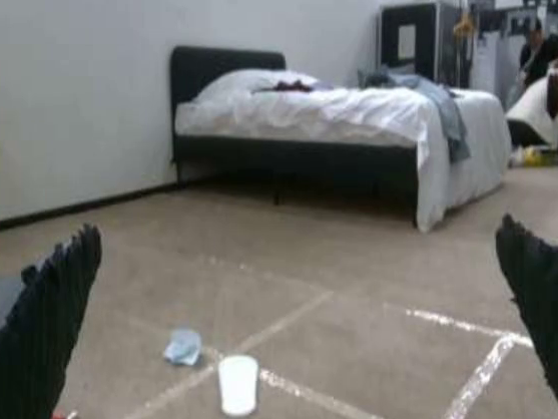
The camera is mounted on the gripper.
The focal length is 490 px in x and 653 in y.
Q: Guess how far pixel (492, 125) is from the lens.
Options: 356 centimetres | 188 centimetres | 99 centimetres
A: 356 centimetres
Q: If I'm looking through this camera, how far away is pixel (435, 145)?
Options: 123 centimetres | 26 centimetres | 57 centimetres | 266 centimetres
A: 266 centimetres
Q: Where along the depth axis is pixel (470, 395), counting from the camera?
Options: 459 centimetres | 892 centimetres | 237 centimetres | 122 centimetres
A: 122 centimetres
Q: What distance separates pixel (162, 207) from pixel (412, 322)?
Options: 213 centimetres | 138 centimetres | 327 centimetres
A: 213 centimetres
